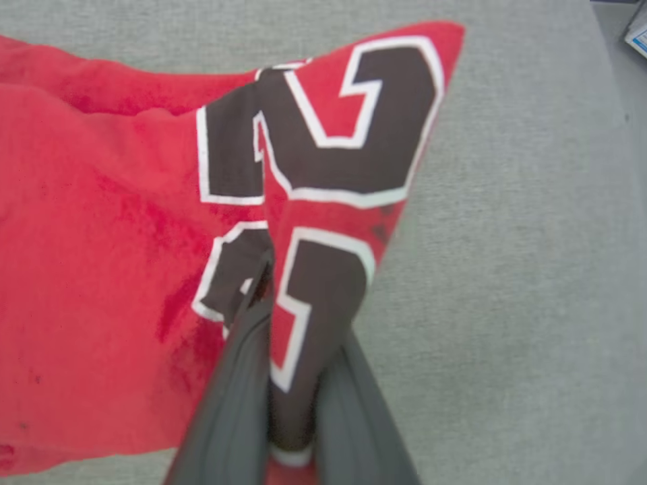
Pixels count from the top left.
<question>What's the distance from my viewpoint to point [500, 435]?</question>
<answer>167 mm</answer>
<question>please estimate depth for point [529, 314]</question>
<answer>174 mm</answer>
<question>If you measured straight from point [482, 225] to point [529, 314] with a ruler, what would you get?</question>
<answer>50 mm</answer>
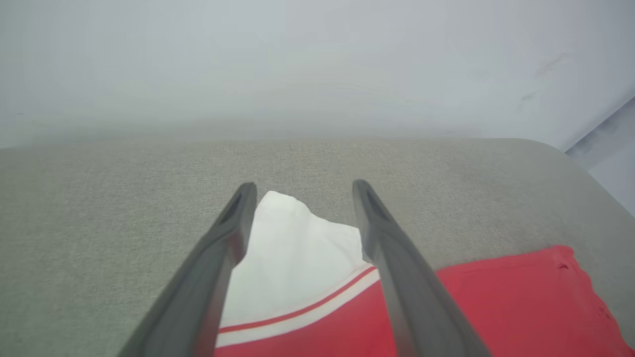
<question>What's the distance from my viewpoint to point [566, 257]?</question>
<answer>296 mm</answer>
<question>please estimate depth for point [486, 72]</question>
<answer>529 mm</answer>
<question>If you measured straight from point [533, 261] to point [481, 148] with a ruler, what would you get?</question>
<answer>236 mm</answer>
